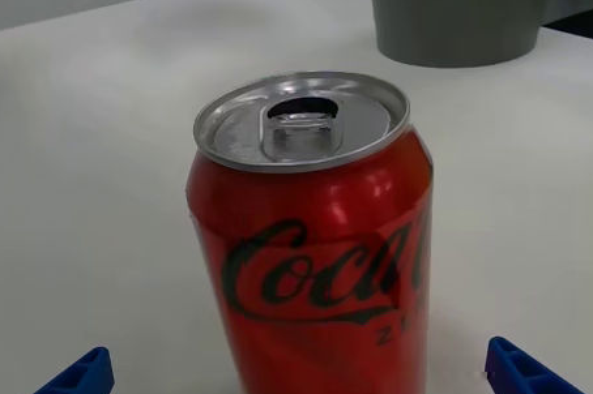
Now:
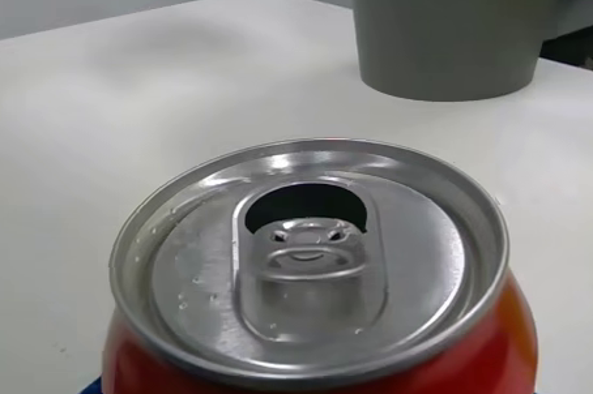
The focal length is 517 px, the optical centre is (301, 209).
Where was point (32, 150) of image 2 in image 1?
[90, 111]
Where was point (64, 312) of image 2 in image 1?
[131, 229]
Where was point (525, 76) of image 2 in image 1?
[525, 45]
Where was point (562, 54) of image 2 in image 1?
out of view
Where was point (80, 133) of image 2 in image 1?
[130, 97]
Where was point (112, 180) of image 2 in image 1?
[161, 134]
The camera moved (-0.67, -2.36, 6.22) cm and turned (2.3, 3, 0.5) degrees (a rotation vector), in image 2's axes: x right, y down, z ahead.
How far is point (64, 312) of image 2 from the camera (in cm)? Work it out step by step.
Match in image 1: (131, 229)
Lens distortion: small
Without the rotation = (131, 229) rotated by (-2.3, -3, -0.5) degrees = (100, 252)
Disparity in y = 252 - 312 = -60 px
Pixels from centre = 252 - 209 = 43 px
Depth = (focal length · move down - pixels from centre · move ahead) / disparity = (517 · (-2.36) - 43 · 6.22) / (-60) = (-1220.12 - 267.46) / (-60) = -1487.58 / (-60) = 24.8 cm
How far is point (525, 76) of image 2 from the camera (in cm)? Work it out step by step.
Match in image 1: (525, 45)
Lens distortion: small
Without the rotation = (525, 45) rotated by (-2.3, -3, -0.5) degrees = (490, 69)
Disparity in x = 490 - 525 = -35 px
Pixels from centre = 490 - 301 = 189 px
Depth = (focal length · move right - pixels from centre · move ahead) / disparity = (517 · (-0.67) - 189 · 6.22) / (-35) = (-346.39 - 1175.58) / (-35) = -1521.97 / (-35) = 43.5 cm
